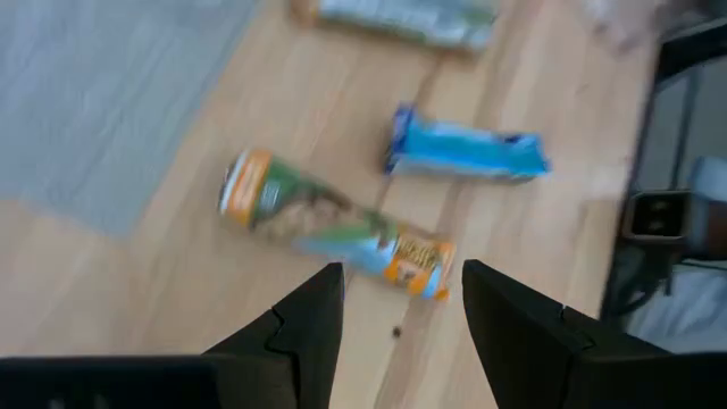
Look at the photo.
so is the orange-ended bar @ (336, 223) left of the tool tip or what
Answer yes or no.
Yes.

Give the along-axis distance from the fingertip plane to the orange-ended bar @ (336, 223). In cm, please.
I'd say 8.8 cm.

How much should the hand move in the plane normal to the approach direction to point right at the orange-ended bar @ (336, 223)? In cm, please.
You'd move 2.6 cm to the left and 2.1 cm down.

